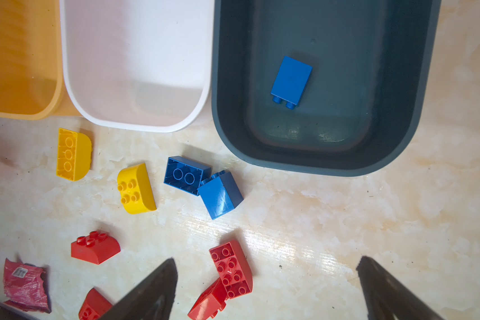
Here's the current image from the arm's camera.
Suppose the small blue plastic brick at <294, 73> stays put and the red lego at <93, 248> is blown toward it. Would the red lego at <93, 248> drift to the right in the photo? -> yes
Suppose the small blue plastic brick at <294, 73> stays put and the red lego at <93, 248> gets nudged toward it. Seen from the camera, does the red lego at <93, 248> slide left or right? -> right
